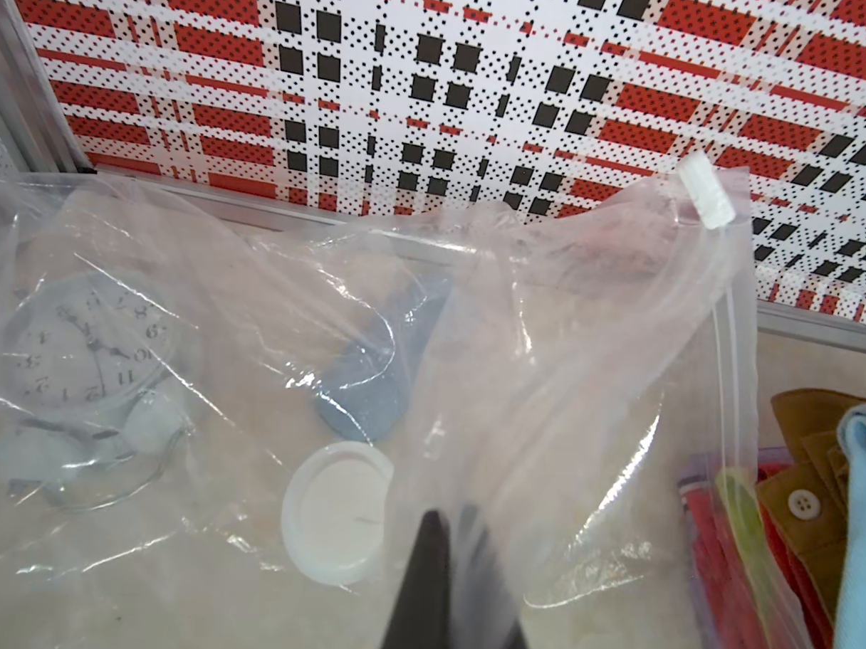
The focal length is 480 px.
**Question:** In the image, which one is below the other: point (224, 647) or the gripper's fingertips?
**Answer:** Point (224, 647)

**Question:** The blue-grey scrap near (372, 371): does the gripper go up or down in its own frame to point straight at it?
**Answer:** Down

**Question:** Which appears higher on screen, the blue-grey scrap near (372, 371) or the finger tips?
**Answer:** The blue-grey scrap near (372, 371)

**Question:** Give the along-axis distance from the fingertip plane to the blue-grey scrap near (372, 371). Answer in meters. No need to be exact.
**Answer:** 0.24 m

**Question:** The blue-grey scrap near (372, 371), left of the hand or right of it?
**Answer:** Left

